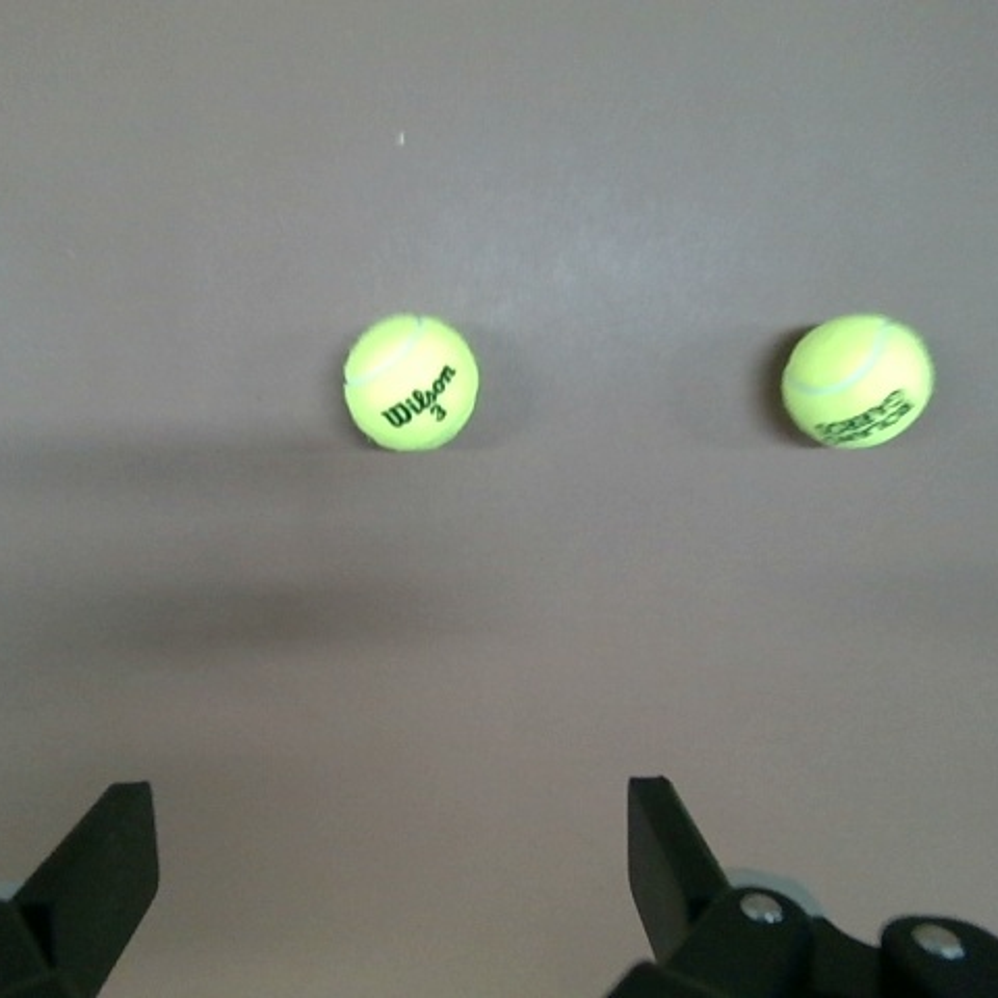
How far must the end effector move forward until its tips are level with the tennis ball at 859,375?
24.1 cm.
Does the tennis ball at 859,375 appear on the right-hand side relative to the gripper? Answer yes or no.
Yes.
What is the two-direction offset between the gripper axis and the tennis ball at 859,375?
Right by 21.7 cm, up by 9.5 cm.
